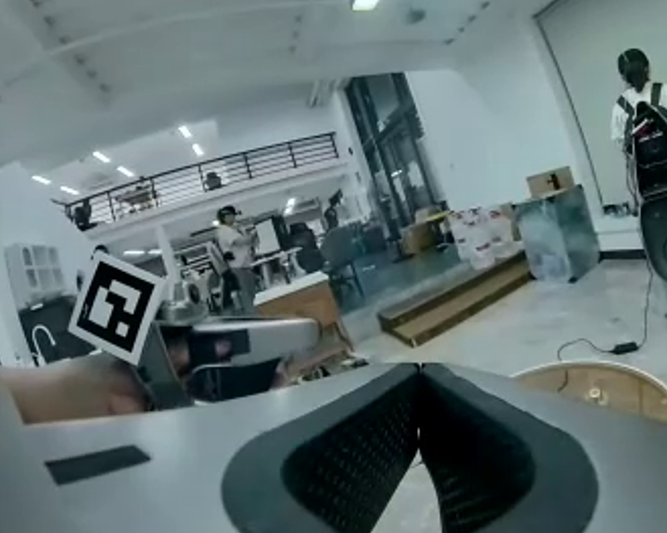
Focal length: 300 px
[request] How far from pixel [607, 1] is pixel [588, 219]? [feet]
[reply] Pixel [607, 1] lies at a distance from pixel [588, 219] of about 7.0 ft.
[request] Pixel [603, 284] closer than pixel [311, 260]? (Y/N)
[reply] Y
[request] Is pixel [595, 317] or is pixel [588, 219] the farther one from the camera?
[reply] Of pixel [595, 317] and pixel [588, 219], the one with the larger depth is pixel [588, 219].
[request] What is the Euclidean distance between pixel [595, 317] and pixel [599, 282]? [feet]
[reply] Pixel [599, 282] lies at a distance from pixel [595, 317] of about 2.0 ft.
